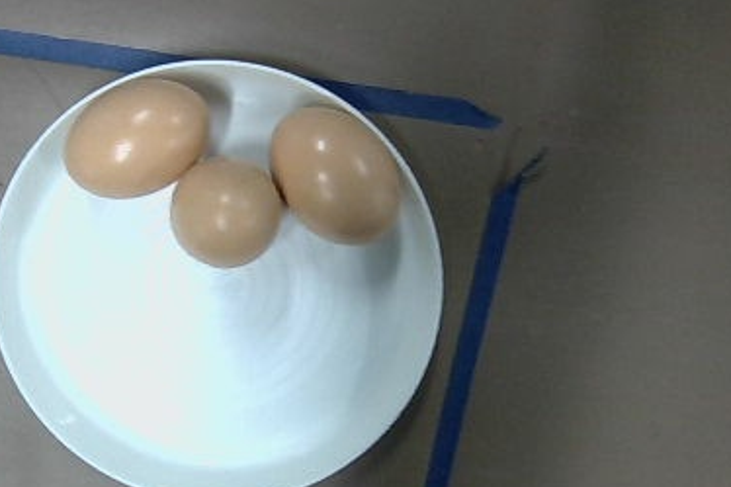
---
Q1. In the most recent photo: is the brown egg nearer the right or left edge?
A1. Left

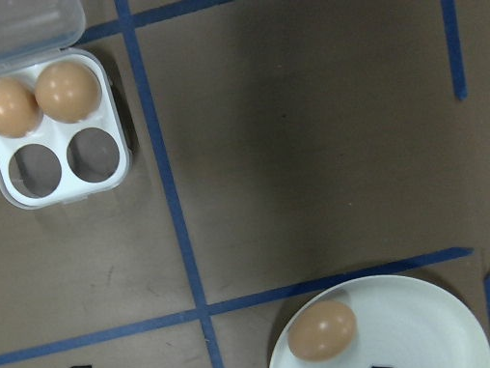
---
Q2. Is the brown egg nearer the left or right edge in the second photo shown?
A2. Right

